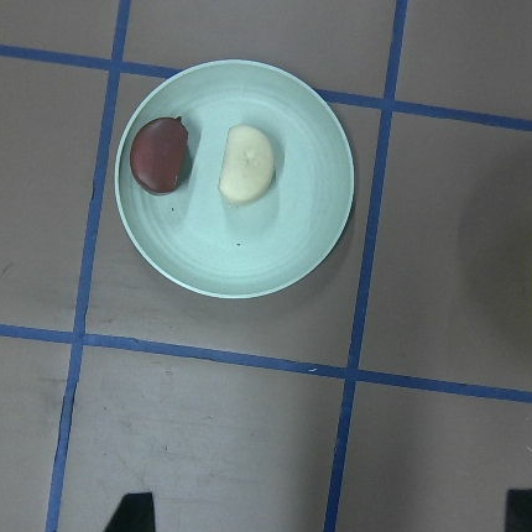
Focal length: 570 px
The maximum extent of the bun at column 249, row 166 is roughly 6.2 centimeters.
The physical width of the bun at column 249, row 166 comes out to 4.3 centimeters.
